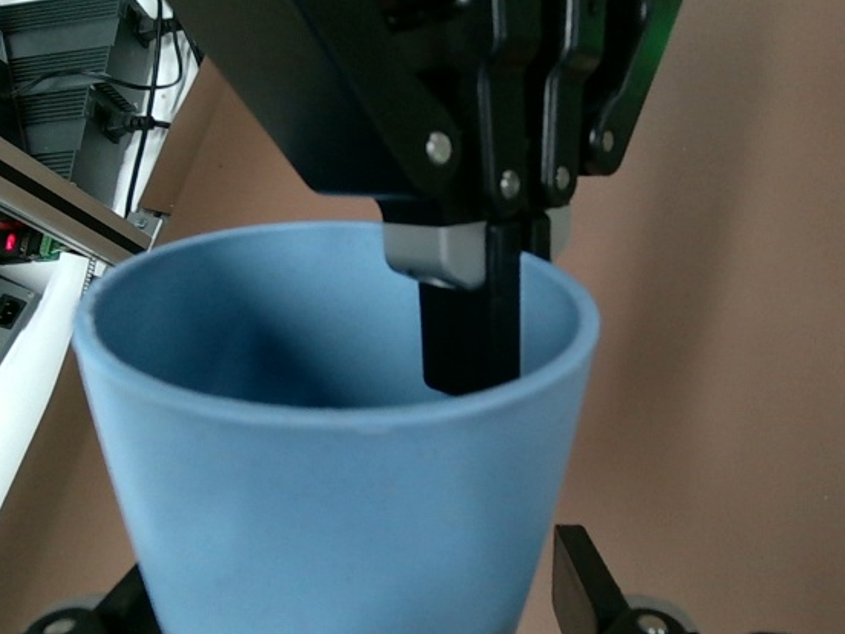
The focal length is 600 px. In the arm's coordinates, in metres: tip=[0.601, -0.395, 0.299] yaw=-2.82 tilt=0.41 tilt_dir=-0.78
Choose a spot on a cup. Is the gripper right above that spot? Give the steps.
Cup: at (332, 516)
Spot straight below the gripper: (380, 537)
Gap right in the image ≈ 0.015 m (as if seen from straight overhead; perspective puts the point's pixel left of the landing spot)
Gap up in the image ≈ 0.009 m
Image right, in the arm's axes = (cos(yaw), sin(yaw)) = (cos(-2.82), sin(-2.82)) = (-0.949, -0.316)
Image up, in the arm's axes = (-sin(yaw), cos(yaw)) = (0.316, -0.949)
Move = gap right × image right + gap up × image up = 0.015 × (-0.949, -0.316) + 0.009 × (0.316, -0.949) = (-0.011, -0.013) m
Target = tip + move = (0.601, -0.395) + (-0.011, -0.013) = (0.590, -0.408) m
Distance to move = √((-0.011)² + (-0.013)²) = 0.017 m
Lined up (within 0.02 m)? 0.017 < 0.02, so yes
